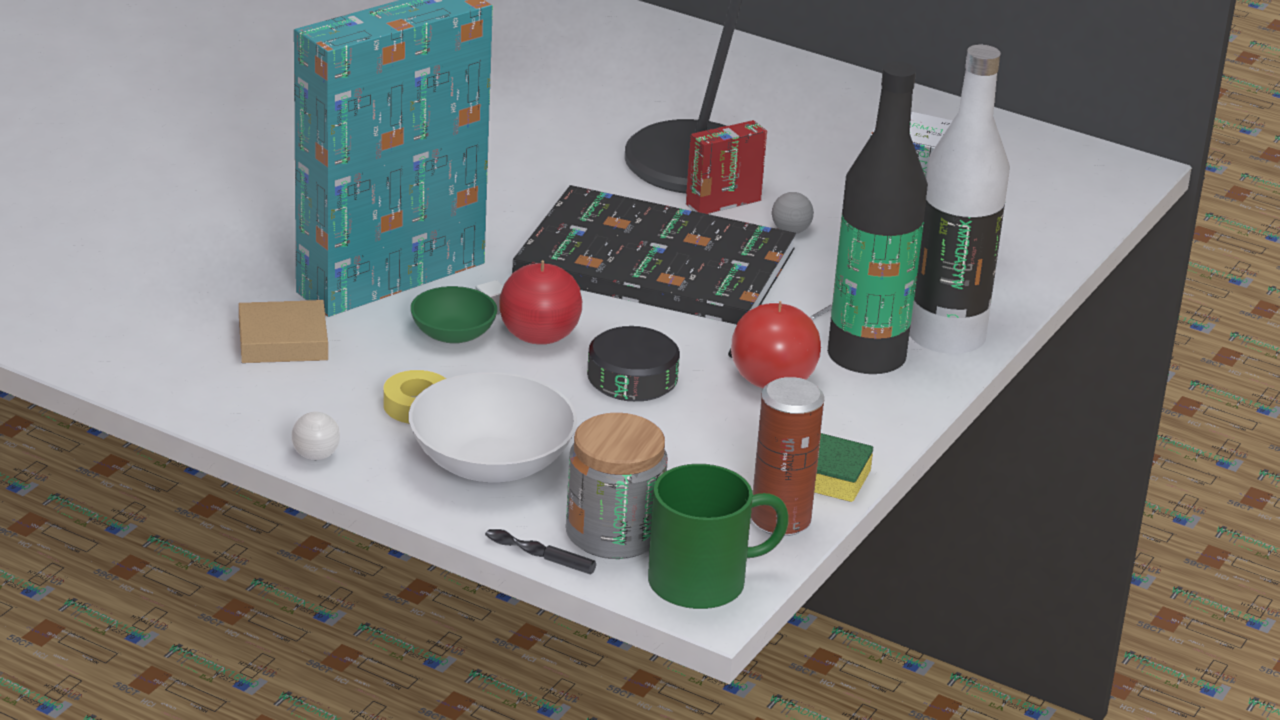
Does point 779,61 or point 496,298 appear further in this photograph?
point 779,61

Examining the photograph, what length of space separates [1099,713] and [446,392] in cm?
124.5

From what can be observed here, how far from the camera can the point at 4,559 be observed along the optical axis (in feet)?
12.070

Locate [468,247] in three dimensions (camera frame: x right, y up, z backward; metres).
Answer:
(-0.168, 0.110, -2.835)

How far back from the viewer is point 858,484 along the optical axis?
8.350ft

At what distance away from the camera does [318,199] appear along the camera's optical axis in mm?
2703

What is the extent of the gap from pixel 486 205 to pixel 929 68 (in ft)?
2.136

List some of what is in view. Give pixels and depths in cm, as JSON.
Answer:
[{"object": "box", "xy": [726, 167], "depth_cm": 295.3}]

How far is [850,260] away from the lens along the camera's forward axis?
267.5 cm

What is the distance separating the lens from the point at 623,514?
7.944ft

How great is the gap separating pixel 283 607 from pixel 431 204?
3.270 feet

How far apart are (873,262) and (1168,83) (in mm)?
591

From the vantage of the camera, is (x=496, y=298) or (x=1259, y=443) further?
(x=1259, y=443)

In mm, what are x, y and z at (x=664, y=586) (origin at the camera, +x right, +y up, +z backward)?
(20, -188, -2401)

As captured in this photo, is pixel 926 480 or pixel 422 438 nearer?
pixel 422 438

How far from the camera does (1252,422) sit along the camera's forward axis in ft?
13.513

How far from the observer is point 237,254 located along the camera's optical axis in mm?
2849

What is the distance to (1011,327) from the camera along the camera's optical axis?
281.3cm
